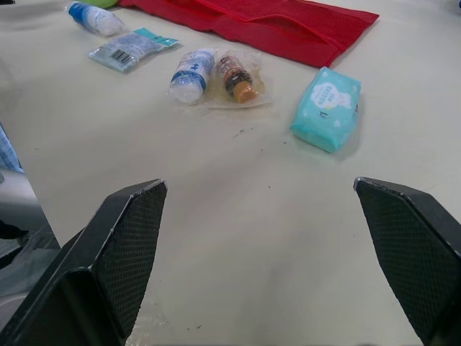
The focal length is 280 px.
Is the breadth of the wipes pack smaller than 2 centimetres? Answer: nope
